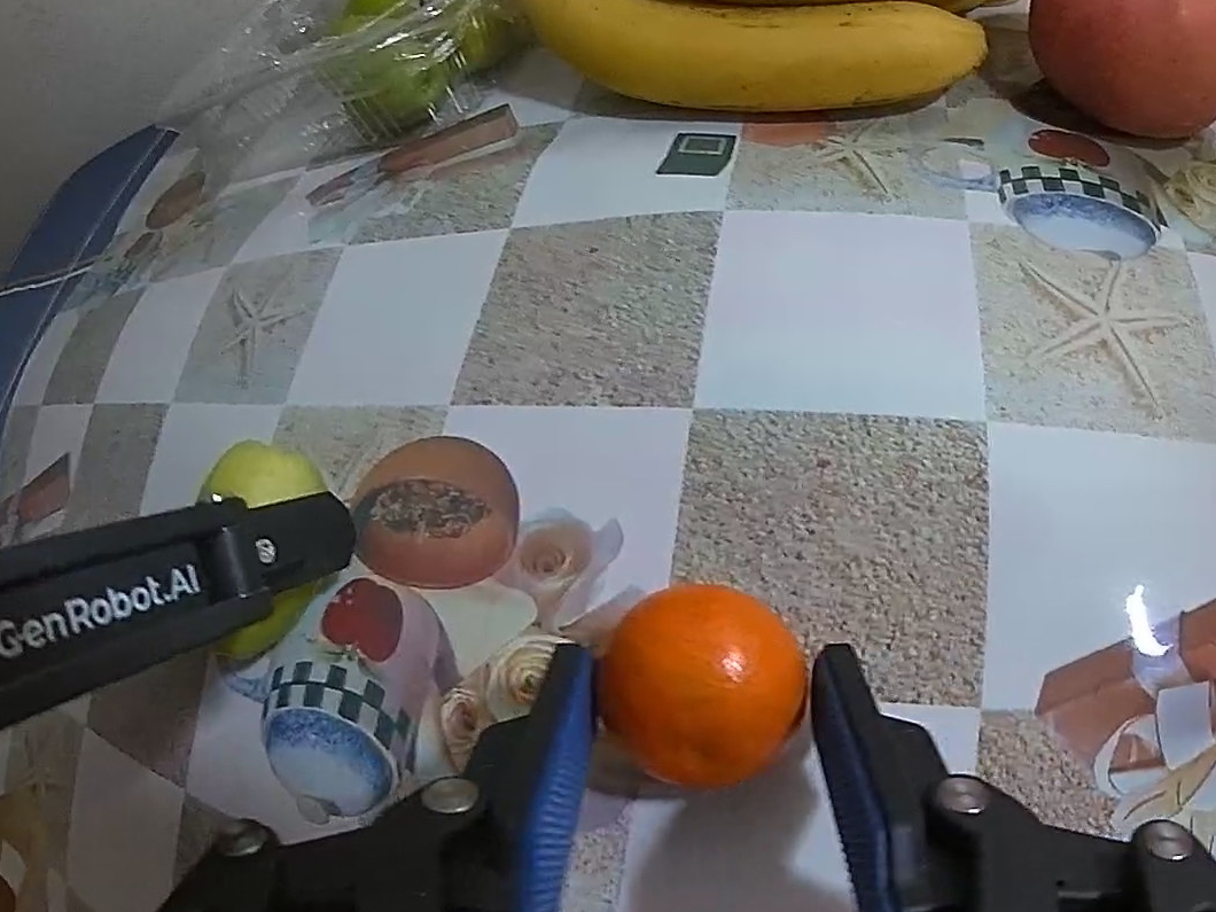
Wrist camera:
1. What would you say the width of the orange near (702, 676) is? Use cm. A rough figure will do. Reply in plain English.
Probably around 3 centimeters.
2. From the camera, how far is the orange near (702, 676)? Use cm. A rough figure will do. Reply in plain English.
It's roughly 11 centimeters from the lens.
